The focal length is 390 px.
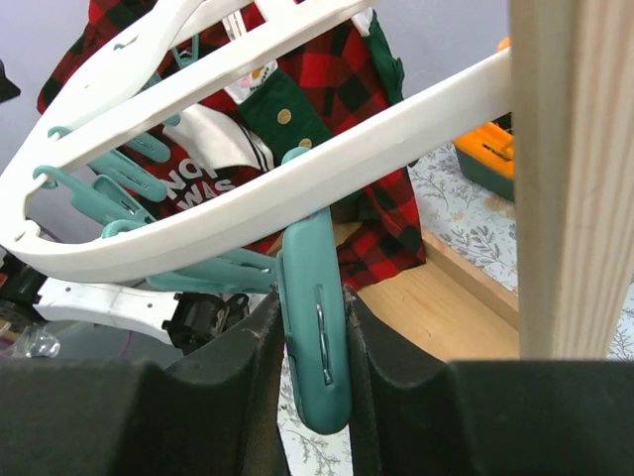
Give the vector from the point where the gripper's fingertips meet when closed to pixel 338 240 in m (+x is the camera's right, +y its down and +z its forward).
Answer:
(0.040, -0.023, 0.563)

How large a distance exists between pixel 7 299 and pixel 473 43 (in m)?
0.911

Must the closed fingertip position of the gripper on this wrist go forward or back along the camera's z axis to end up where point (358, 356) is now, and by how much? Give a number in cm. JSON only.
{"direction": "back", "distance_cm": 5.7}

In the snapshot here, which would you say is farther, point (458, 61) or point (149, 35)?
point (458, 61)

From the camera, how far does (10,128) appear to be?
0.615 m

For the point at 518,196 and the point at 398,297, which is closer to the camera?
the point at 518,196

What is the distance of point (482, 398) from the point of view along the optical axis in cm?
3.2

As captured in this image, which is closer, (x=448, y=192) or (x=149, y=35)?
(x=149, y=35)

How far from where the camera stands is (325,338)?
0.110 metres

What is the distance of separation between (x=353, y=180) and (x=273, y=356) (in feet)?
0.170

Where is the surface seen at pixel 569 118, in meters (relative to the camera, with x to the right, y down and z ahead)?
(0.056, -0.027, 0.085)

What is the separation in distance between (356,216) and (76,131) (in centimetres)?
54.1

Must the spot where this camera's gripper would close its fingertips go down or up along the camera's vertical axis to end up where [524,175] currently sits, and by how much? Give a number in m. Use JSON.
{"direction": "up", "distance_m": 0.037}

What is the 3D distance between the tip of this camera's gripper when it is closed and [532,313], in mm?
85

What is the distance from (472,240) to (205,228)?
576 mm

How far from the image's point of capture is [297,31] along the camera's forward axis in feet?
0.654

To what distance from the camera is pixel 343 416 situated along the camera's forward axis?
0.363 feet

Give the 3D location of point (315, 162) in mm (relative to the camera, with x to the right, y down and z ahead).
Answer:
(0, -20, 99)

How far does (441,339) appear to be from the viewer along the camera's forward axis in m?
0.524

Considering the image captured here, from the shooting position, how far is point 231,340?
0.298 ft

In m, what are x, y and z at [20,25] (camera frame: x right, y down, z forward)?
(-0.424, -0.310, 0.551)

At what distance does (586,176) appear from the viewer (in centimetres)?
9.9

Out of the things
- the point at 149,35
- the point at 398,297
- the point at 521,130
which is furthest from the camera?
the point at 398,297

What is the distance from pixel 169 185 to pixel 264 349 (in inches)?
20.61

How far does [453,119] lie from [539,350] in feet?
0.391

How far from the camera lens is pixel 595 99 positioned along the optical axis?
0.084 metres

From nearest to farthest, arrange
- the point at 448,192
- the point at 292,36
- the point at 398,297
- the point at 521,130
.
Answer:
the point at 521,130
the point at 292,36
the point at 398,297
the point at 448,192
